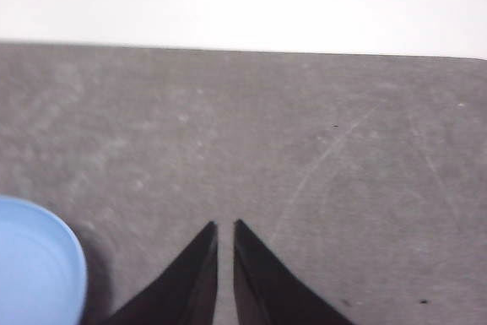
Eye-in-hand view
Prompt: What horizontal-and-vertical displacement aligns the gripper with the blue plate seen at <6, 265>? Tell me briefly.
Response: Correction is 150 mm to the left and 102 mm down.

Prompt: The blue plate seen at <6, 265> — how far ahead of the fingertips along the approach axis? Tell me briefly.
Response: The blue plate seen at <6, 265> is 111 mm ahead.

